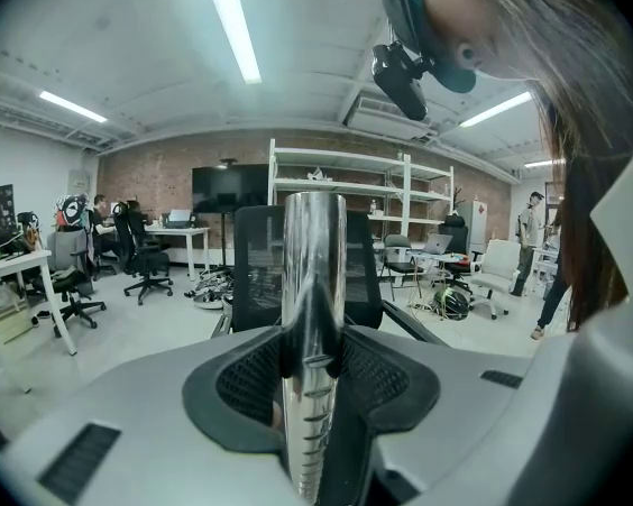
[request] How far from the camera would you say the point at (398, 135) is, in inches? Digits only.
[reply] 109.6
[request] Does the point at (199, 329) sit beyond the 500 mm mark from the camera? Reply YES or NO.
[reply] YES
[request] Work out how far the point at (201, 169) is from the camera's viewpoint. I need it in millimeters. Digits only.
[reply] 2284
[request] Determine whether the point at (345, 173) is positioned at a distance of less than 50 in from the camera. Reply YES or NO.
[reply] NO
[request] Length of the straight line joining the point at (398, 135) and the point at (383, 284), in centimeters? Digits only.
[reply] 289.0
